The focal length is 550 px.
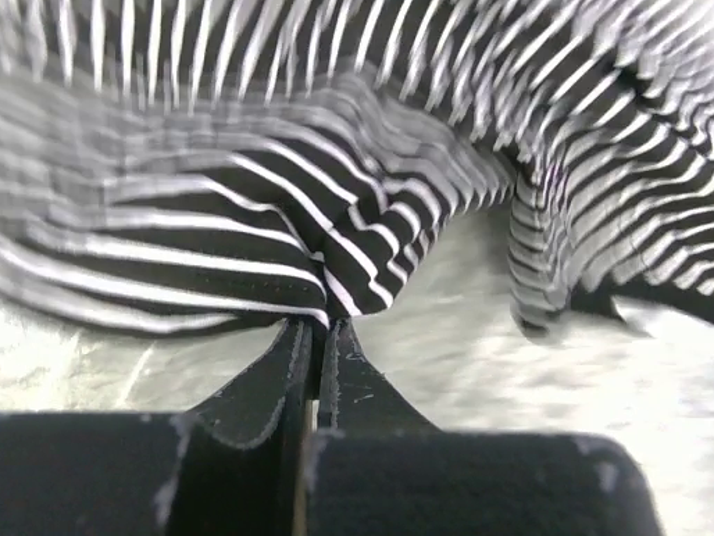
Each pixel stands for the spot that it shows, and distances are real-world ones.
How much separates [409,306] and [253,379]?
0.615 ft

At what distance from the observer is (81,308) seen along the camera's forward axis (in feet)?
0.712

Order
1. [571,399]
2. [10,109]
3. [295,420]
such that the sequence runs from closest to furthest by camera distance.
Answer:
1. [295,420]
2. [10,109]
3. [571,399]

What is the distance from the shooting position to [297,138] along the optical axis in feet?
0.754

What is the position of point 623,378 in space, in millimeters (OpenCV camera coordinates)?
(166, 69, 341)

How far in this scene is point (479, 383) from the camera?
304 mm

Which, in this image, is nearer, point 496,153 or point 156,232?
point 156,232

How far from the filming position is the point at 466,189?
255mm

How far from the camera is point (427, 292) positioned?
27.8cm

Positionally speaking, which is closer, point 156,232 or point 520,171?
point 156,232

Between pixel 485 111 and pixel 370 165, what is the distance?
0.064 m

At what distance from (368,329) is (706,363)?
248 millimetres

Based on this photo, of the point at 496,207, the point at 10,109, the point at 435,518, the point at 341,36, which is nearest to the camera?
the point at 435,518

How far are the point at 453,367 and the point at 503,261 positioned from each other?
63 millimetres

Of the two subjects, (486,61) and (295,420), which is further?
(486,61)

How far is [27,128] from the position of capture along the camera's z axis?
0.655 feet

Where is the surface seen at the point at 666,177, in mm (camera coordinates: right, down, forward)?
(162, -48, 285)

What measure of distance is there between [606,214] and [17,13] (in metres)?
0.277

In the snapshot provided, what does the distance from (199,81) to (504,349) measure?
20.9 cm

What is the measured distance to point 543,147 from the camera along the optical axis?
0.262m

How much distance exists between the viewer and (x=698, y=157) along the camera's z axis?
28.7 centimetres

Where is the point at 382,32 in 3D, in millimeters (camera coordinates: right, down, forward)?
(11, -105, 239)

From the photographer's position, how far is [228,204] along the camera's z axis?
0.711 ft
